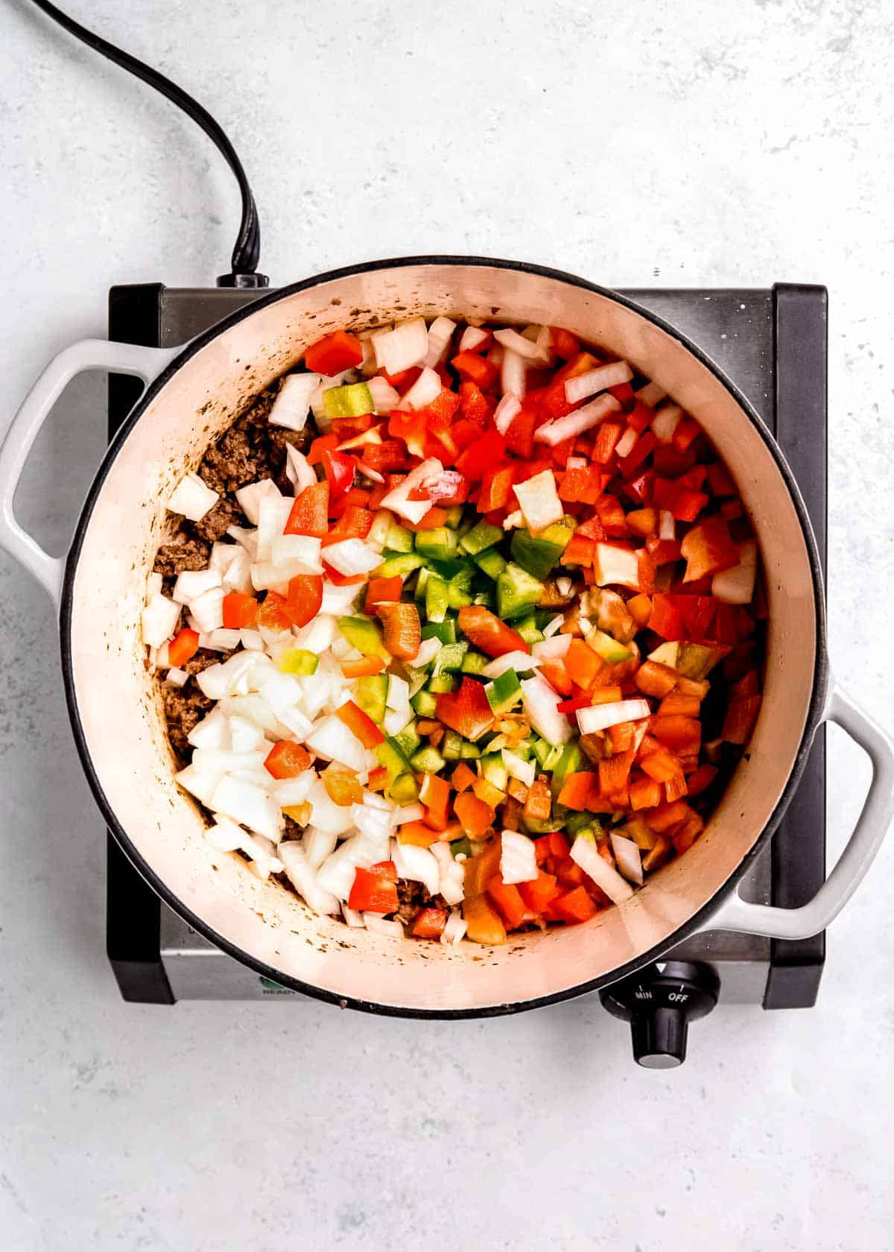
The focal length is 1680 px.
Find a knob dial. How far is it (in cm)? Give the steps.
Position in the image: (662, 1008)
Edges: (634, 1058), (697, 964)
Apparent span = √((697 − 634)² + (1058 − 964)²) = 113 px
Actual span ≈ 4.3 cm
Distance from the camera = focal length × actual span / apparent span = 1680 × 4.3 / 113 = 63.9 cm
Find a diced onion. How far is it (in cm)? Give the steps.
Position in the image: (576, 421)
Edges: (535, 441), (616, 401)
Apparent span = √((616 − 535)² + (441 − 401)²) = 90 px
Actual span ≈ 3.4 cm
Distance from the camera = focal length × actual span / apparent span = 1680 × 3.4 / 90 = 63.5 cm
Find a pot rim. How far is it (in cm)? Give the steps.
Position in the image: (246, 955)
Edges: (84, 511), (798, 774)
Apparent span = √((798 − 84)² + (774 − 511)²) = 761 px
Actual span ≈ 25.8 cm
Distance from the camera = focal length × actual span / apparent span = 1680 × 25.8 / 761 = 57.0 cm
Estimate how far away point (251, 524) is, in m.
0.65
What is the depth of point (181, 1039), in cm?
72.2
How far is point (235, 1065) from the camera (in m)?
0.72
